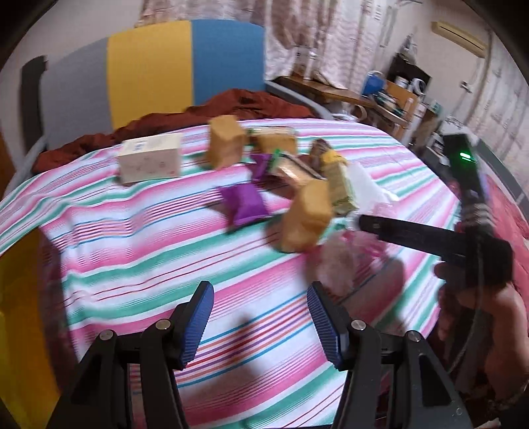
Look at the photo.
Judged by actual dimensions rather than image size, the smaller of the white box at column 144, row 158 and the purple packet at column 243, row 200 is the purple packet.
For it to be horizontally centred in the picture, the white box at column 144, row 158 would have to travel to the right.
to get centred horizontally in the frame, the striped cloth at column 138, row 246 needs to go right.
Moving the striped cloth at column 138, row 246 over to the purple packet requires a horizontal shift in the frame to the right.
toward the rust-red cloth at column 247, row 105, the camera-relative depth direction for the white box at column 144, row 158: farther
The striped cloth at column 138, row 246 sits, compared with the rust-red cloth at column 247, row 105, to the left in the photo.
